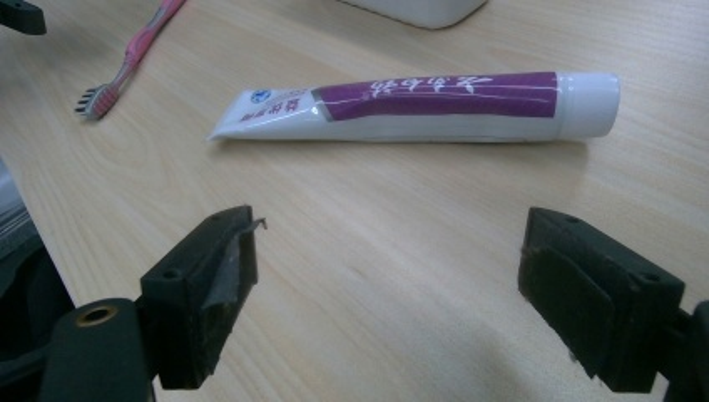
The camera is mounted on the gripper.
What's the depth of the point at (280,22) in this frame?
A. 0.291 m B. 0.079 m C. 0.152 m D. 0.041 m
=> A.
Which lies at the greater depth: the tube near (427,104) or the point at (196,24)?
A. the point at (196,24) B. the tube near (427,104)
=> A.
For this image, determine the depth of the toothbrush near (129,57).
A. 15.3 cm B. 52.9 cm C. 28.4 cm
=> C.
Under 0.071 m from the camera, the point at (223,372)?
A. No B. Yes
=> A.
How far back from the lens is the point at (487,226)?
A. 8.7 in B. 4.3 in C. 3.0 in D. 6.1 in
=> D.
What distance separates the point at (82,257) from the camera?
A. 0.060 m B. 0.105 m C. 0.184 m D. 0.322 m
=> C.
